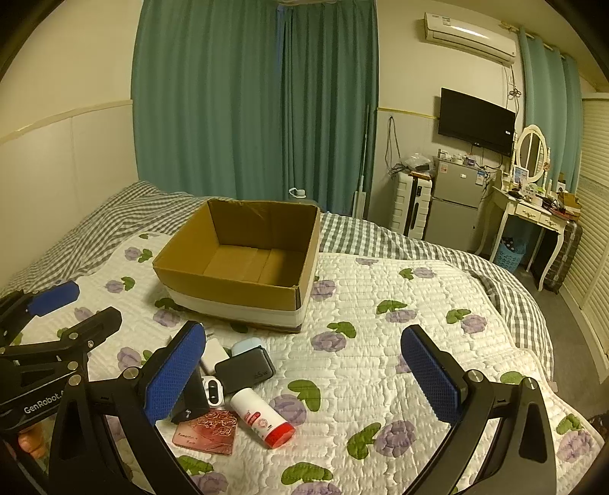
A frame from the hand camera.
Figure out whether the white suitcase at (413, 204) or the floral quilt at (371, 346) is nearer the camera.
The floral quilt, it seems.
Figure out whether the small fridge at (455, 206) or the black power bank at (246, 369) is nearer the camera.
The black power bank, it seems.
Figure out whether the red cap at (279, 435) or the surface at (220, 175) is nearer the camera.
The red cap at (279, 435), it seems.
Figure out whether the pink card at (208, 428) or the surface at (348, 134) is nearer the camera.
The pink card at (208, 428), it seems.
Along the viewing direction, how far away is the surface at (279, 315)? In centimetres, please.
Maybe 29.8 cm.
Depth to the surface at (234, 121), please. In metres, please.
Roughly 1.474 m from the viewpoint.
